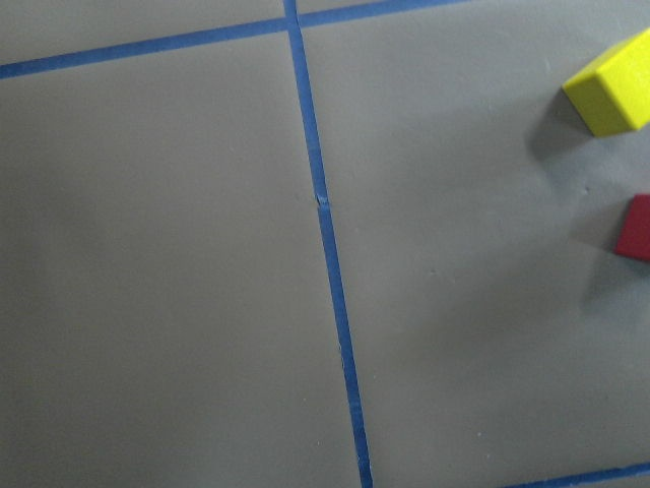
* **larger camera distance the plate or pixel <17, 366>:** not visible
* **the yellow block camera depth:** 31 cm
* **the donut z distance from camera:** not in frame
* **measured depth of pixel <203, 208>:** 36 cm
